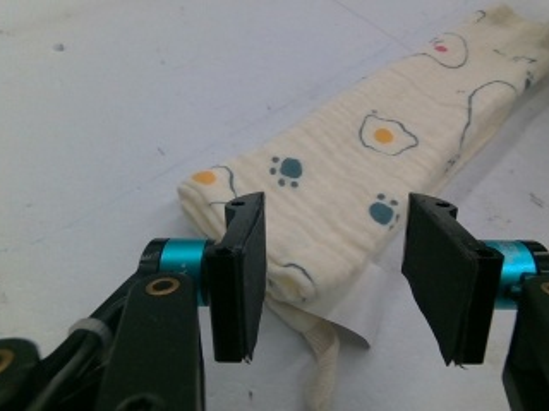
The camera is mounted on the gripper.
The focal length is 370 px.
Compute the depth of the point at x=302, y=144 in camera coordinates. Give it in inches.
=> Close to 6.7 in.
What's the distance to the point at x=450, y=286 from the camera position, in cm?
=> About 7.4 cm.
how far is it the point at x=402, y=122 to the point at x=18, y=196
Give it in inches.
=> My estimate is 7.1 in.
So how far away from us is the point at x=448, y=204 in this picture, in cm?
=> Around 9.2 cm.
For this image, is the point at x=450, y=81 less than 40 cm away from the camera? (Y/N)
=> Y
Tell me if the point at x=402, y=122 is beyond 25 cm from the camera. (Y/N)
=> N
